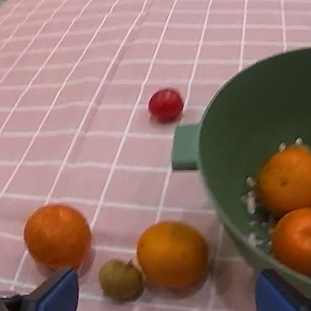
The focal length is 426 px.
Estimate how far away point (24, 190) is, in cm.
34.6
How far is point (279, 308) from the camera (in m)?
0.11
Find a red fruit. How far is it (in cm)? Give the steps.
Pixel: (165, 103)
Edges: (147, 106), (183, 106)
Apparent size = 183 − 147 = 36 px
Actual size ≈ 3.1 cm
Depth = focal length × actual size / apparent size = 426 × 3.1 / 36 = 36.7 cm
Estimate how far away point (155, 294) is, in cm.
26.8
